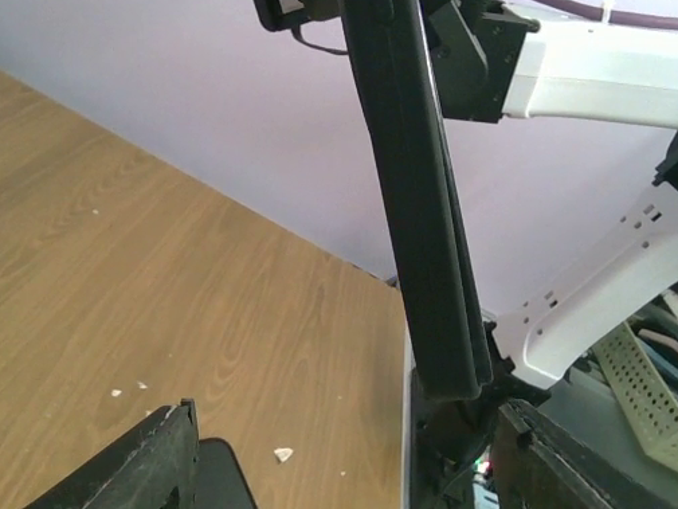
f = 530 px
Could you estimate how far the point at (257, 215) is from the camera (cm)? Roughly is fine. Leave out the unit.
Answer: 72
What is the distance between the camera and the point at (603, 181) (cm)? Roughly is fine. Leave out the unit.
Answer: 72
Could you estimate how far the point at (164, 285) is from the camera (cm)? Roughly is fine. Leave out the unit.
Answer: 53
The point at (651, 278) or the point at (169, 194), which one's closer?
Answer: point at (651, 278)
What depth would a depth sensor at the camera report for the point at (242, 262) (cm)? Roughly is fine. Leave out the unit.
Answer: 63
